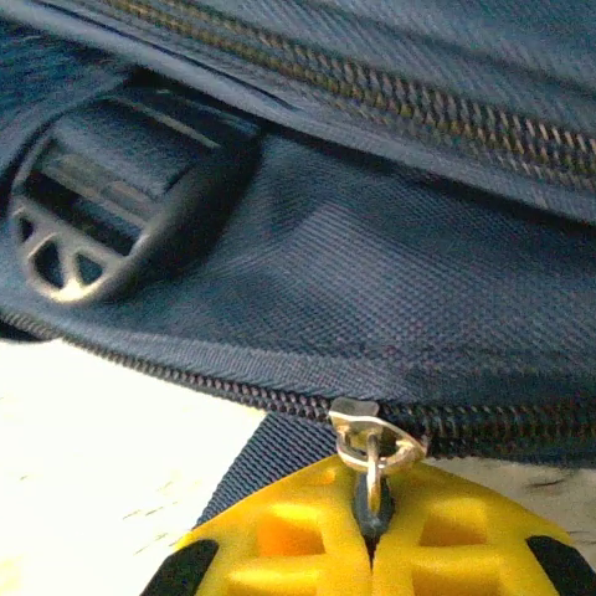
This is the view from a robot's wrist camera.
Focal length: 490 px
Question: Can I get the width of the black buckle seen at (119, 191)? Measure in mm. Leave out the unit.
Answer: 58

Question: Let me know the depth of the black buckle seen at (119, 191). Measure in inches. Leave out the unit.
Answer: 4.1

